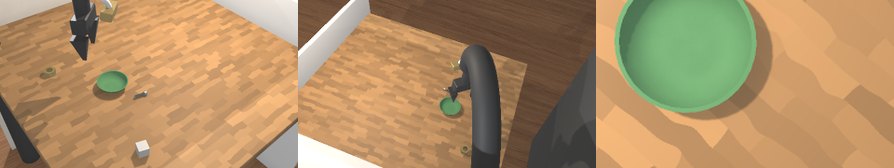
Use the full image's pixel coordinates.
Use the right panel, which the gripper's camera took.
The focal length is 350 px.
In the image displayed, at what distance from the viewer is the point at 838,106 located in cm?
26.5

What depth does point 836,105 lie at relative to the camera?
10.43 inches

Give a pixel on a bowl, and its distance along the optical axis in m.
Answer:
(685, 42), 0.242 m

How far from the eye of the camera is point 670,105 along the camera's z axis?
231 millimetres

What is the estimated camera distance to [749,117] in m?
0.26

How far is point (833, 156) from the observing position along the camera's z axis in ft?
0.89

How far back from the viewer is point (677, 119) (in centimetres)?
25.4

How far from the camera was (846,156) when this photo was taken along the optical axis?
27.2cm
